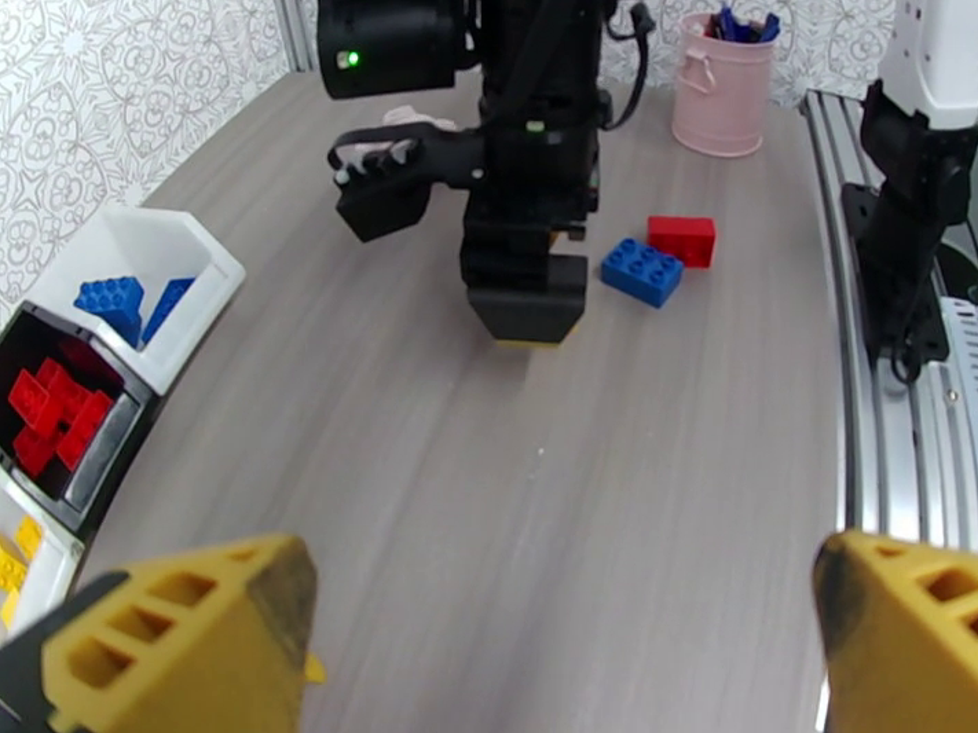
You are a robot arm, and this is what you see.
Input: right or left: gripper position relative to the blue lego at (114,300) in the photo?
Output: right
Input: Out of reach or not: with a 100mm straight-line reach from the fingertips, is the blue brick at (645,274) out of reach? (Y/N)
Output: Y.
